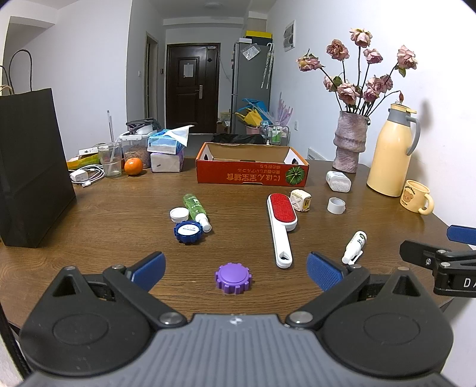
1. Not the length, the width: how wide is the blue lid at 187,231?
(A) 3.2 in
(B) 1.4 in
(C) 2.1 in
C
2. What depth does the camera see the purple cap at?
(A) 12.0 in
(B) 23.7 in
A
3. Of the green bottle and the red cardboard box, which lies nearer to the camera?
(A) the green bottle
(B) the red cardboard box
A
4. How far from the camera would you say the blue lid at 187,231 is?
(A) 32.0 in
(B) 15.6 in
B
